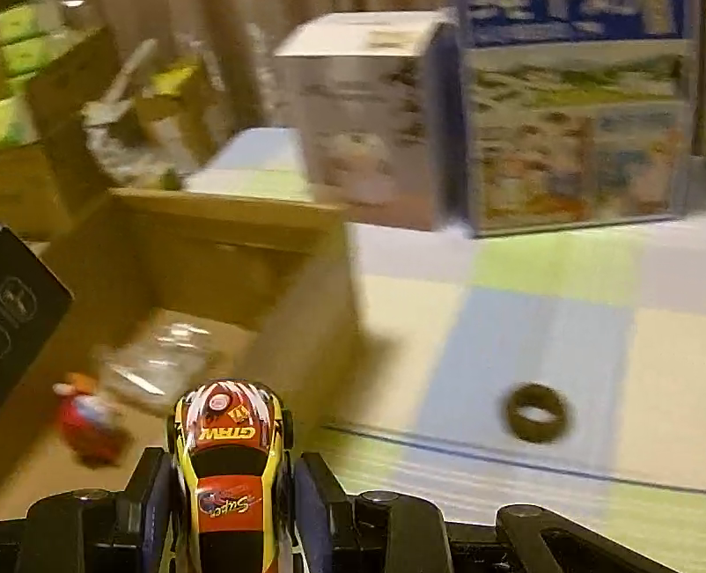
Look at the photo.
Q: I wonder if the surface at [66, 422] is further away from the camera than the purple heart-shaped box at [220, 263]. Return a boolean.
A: No purple heart-shaped box in view, so I can't say.
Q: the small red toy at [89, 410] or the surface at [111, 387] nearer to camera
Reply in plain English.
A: The small red toy at [89, 410] is closest.
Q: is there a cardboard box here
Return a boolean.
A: true
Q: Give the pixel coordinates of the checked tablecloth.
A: [628, 334]
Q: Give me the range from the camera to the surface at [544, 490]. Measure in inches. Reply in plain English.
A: 15.7 inches.
